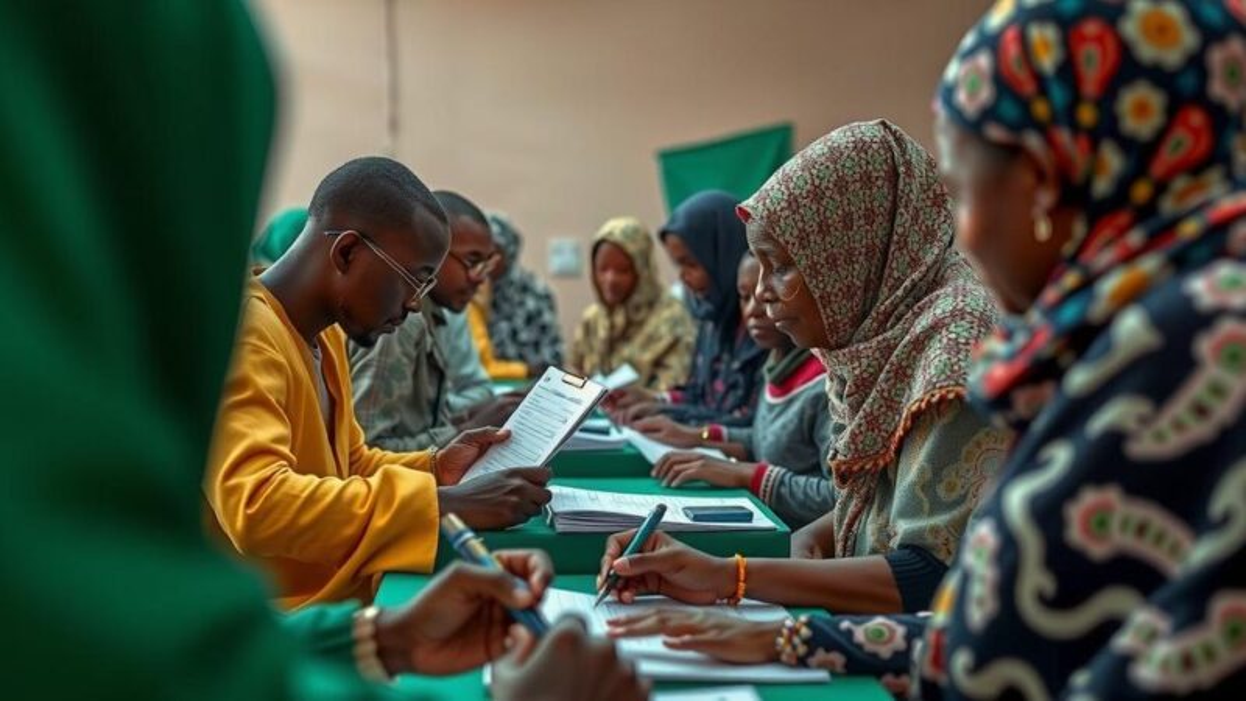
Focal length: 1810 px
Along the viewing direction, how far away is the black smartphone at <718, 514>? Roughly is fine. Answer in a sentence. The range from the camera to the black smartphone at <718, 514> is 205 cm.
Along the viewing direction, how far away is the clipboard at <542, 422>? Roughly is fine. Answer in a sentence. The range from the camera to the clipboard at <542, 422> is 221 cm.
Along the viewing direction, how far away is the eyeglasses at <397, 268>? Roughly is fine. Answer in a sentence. The range from the camera to the eyeglasses at <397, 268> is 211 cm.
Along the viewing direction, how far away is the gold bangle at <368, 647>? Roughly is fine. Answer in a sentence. The range from the camera to the gold bangle at <368, 647> is 153 cm.
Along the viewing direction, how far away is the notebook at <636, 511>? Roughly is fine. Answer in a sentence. The range from the camera to the notebook at <636, 511> is 204 cm.
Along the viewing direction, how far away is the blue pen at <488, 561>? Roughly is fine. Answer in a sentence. The range from the camera to the blue pen at <488, 561> is 156 cm.
